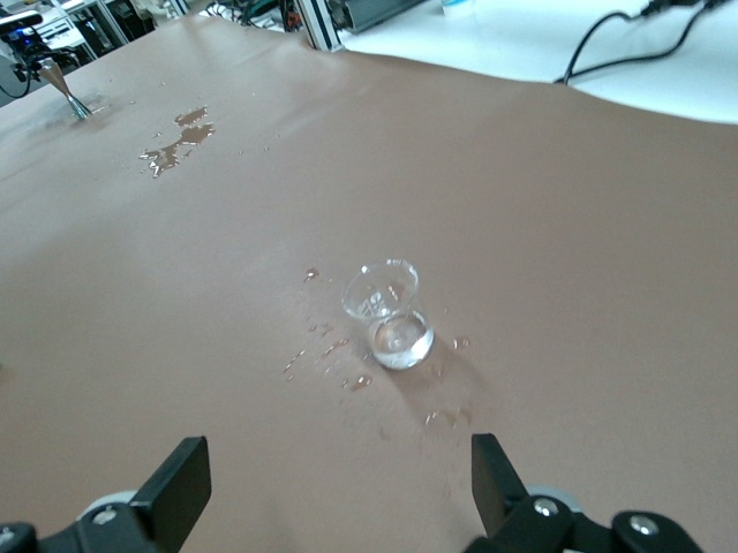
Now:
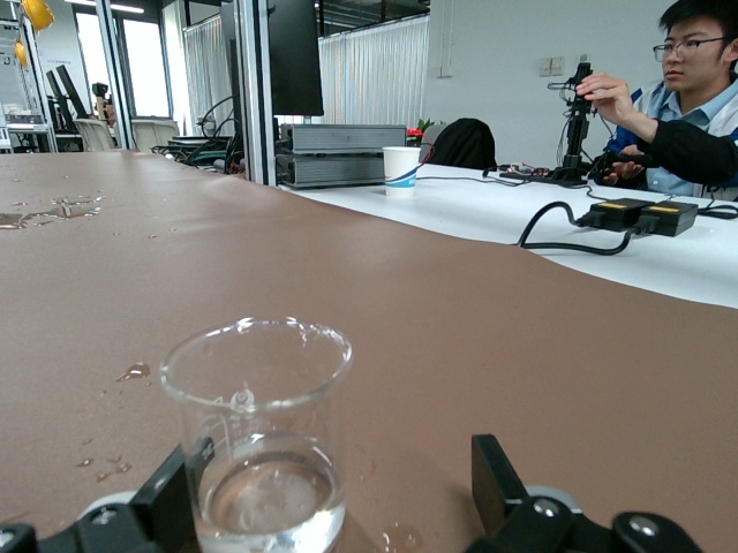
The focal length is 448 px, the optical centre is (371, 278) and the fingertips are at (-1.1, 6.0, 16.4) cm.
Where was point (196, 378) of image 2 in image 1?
[354, 297]
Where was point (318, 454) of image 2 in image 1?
[416, 315]
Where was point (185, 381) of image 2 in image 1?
[350, 301]
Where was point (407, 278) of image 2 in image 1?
[468, 153]
